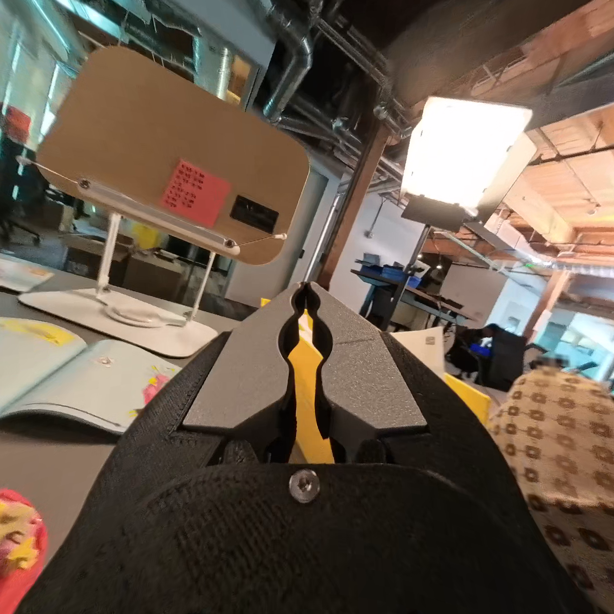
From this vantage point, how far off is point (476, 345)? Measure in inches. 114.4
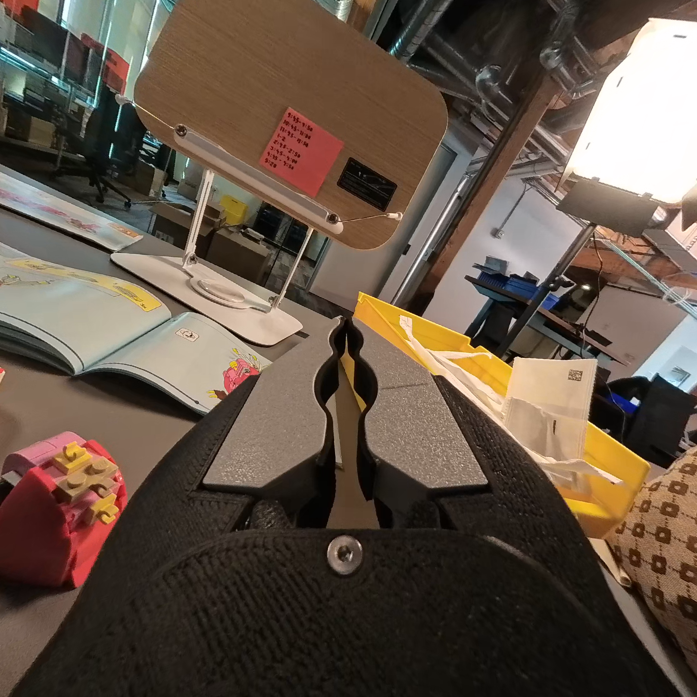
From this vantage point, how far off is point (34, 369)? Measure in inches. 7.0
